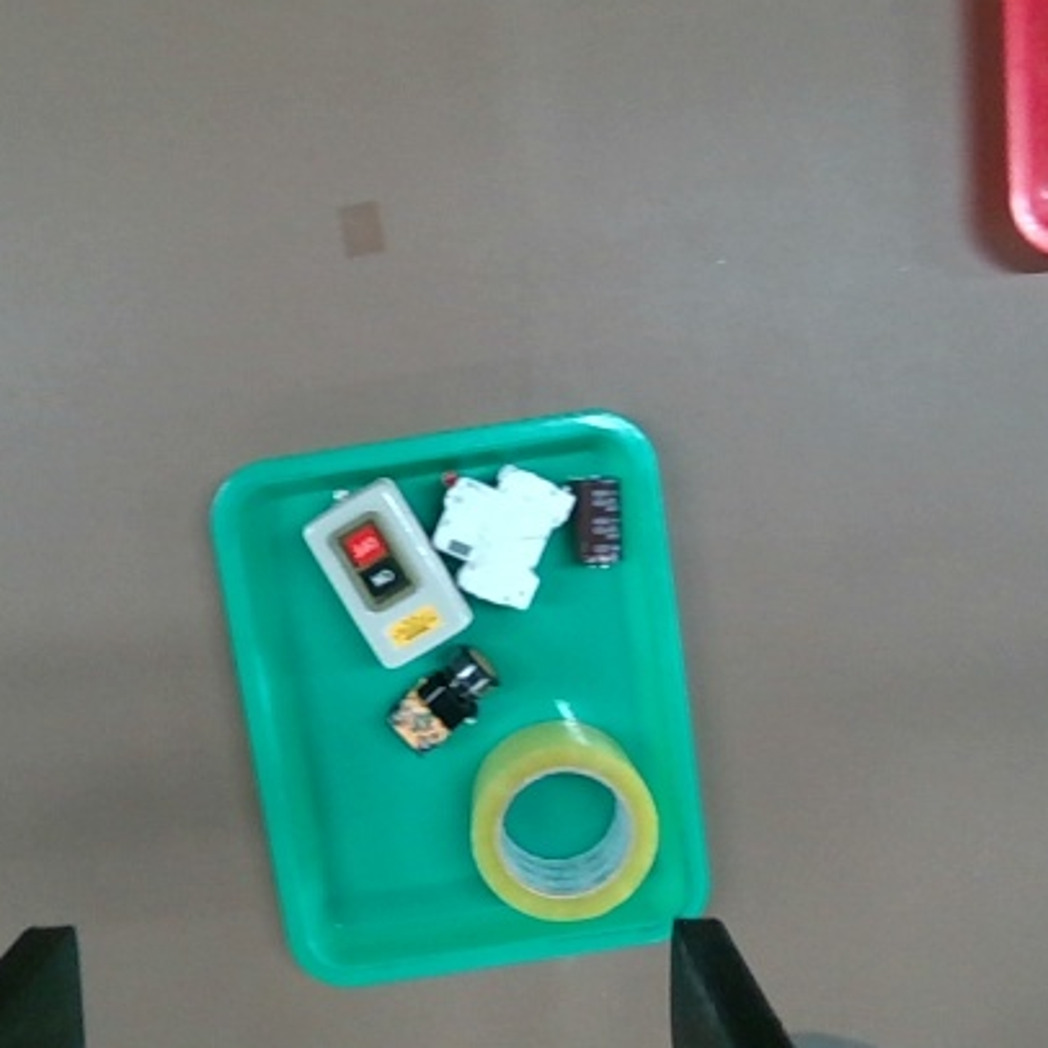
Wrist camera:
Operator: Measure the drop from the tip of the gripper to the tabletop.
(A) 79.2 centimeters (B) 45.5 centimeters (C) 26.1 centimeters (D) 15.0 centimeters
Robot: (B) 45.5 centimeters
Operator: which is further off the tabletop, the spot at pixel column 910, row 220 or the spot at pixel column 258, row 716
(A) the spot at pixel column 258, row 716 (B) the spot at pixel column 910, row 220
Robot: (A) the spot at pixel column 258, row 716
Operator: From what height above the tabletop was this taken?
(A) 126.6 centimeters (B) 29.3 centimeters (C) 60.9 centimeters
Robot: (C) 60.9 centimeters
